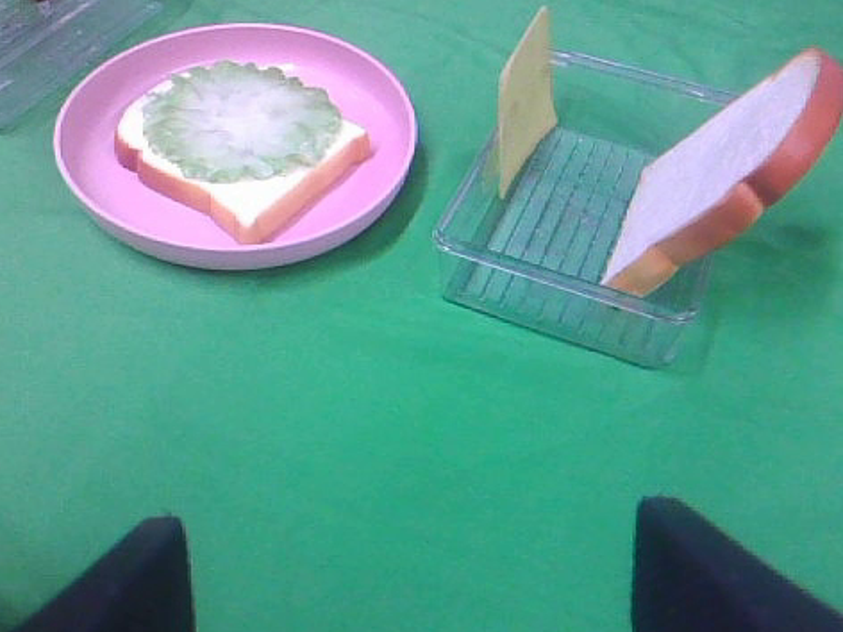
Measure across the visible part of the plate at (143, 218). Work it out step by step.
Real span ≈ 20.1 cm
Edge pixels: (54, 146), (415, 146)
Apparent span = 415 - 54 = 361 px
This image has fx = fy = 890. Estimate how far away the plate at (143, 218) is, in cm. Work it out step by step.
Distance = focal length × real span / apparent span = 890 × 20.1 / 361 = 49.6 cm
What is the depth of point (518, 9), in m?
0.675
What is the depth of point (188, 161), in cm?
50.0
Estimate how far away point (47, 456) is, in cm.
40.3
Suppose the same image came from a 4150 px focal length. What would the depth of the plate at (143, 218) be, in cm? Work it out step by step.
Distance = focal length × real span / apparent span = 4150 × 20.1 / 361 = 231.1 cm
